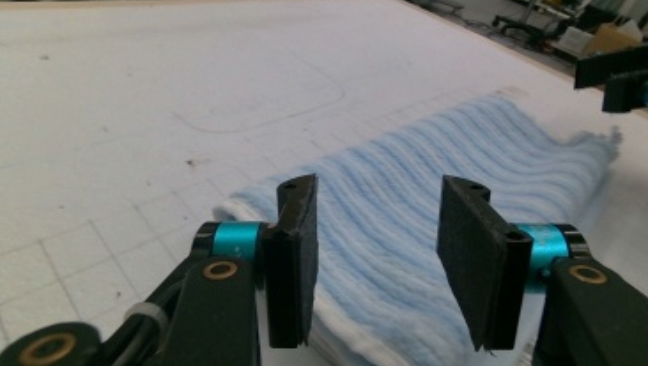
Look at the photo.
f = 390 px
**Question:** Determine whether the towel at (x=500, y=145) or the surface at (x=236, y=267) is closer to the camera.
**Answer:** the surface at (x=236, y=267)

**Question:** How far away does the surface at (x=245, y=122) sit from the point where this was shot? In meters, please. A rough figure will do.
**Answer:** 0.27 m

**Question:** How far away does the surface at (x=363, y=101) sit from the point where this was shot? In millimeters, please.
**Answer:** 327 mm

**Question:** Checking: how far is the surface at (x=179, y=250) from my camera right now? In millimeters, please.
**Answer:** 176 mm

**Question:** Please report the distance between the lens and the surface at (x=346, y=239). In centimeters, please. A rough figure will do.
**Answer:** 18 cm

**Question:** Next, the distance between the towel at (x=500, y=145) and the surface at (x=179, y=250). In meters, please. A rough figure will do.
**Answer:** 0.23 m

